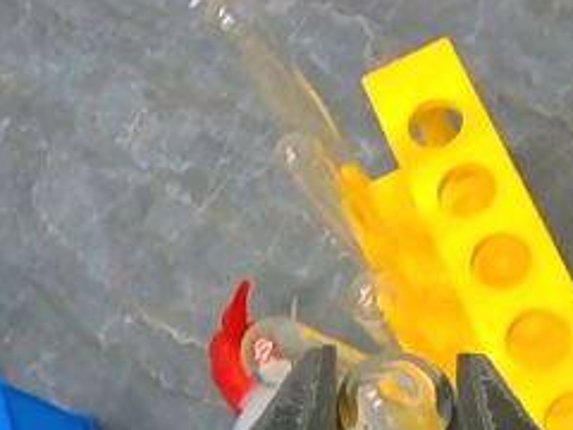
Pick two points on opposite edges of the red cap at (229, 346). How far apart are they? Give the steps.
Actual size ≈ 4.3 cm
Edges: (228, 307), (233, 407)
Size in the image = sqrt((233 - 228)^2 + (407 - 307)^2) = 100 px
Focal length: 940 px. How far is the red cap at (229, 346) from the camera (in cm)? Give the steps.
Depth = focal length * actual size / size in the image = 940 * 4.3 / 100 = 40.4 cm
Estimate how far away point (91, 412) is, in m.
0.45
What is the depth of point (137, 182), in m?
0.49
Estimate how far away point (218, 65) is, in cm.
51.2
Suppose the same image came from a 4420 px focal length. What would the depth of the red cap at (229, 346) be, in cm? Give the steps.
Depth = focal length * actual size / size in the image = 4420 * 4.3 / 100 = 190.1 cm
